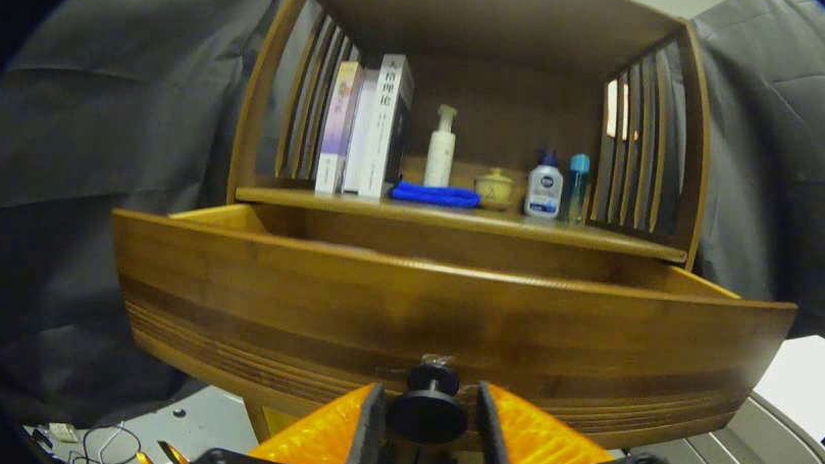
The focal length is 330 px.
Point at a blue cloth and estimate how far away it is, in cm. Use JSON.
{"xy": [435, 195], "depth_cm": 49.4}
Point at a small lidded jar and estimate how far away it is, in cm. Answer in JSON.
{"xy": [495, 189], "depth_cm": 55.7}
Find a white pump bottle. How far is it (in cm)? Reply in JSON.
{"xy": [440, 147], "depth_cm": 53.7}
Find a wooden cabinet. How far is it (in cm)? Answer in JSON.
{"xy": [486, 8], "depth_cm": 36.8}
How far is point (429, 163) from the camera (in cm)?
55.2
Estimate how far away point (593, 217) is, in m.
0.624
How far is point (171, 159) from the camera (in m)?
0.641
